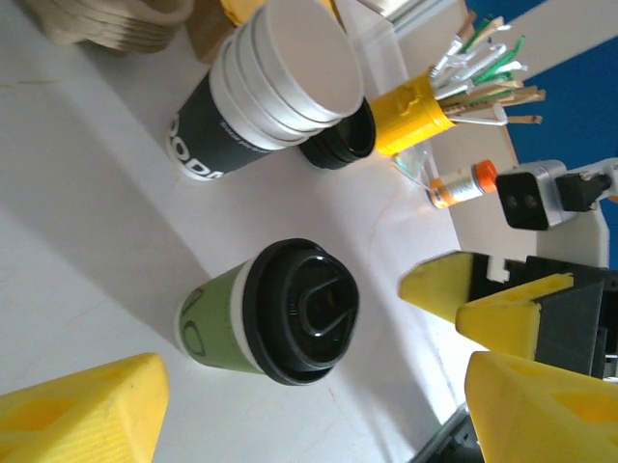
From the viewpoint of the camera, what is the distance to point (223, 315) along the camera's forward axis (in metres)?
0.227

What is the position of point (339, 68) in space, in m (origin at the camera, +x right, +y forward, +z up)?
(0.020, 0.254, 0.110)

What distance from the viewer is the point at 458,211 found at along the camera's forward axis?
76.4cm

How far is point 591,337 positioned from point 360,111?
345mm

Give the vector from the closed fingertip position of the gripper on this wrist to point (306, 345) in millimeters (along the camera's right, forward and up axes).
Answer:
(-3, 118, -29)

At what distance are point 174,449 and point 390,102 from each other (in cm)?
48.3

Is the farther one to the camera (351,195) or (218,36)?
(351,195)

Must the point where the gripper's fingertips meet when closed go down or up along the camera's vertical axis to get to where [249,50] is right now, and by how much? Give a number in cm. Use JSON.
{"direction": "up", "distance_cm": 14.2}

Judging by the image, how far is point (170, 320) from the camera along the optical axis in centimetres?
28.8

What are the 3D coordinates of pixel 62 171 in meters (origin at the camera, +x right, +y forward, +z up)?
(-0.172, 0.262, 0.042)

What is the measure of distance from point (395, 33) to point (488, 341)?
29.82 inches

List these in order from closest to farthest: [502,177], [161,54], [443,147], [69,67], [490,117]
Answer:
[502,177]
[69,67]
[161,54]
[490,117]
[443,147]

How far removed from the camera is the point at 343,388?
0.400 meters

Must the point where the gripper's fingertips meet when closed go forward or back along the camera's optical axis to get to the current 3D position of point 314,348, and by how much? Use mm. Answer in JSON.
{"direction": "forward", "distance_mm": 122}

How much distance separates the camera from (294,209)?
1.373 ft

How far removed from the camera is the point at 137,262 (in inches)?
11.11

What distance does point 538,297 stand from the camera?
0.186 m

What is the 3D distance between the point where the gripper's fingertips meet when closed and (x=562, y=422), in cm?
5.1

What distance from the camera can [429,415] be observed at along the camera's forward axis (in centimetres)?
50.0

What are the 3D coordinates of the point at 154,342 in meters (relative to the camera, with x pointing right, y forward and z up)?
(-0.113, 0.276, -0.082)

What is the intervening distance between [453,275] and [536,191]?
83mm

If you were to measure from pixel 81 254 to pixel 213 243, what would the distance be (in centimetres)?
10.5

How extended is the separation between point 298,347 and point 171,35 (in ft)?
0.802

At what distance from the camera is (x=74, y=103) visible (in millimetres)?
280

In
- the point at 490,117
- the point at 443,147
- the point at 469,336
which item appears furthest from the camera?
the point at 443,147

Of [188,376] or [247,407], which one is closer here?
[188,376]

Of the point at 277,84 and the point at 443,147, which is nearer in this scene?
the point at 277,84
